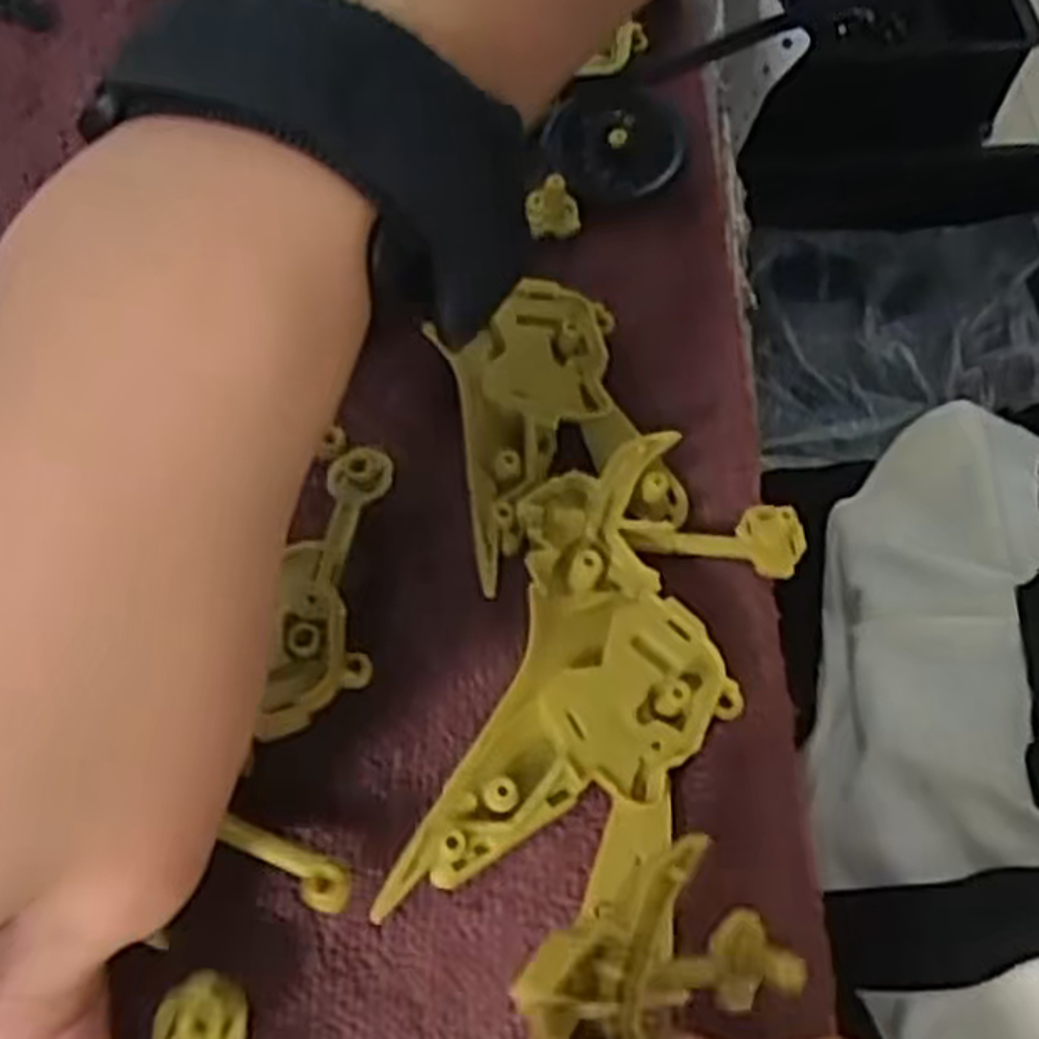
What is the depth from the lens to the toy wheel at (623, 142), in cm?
28.5
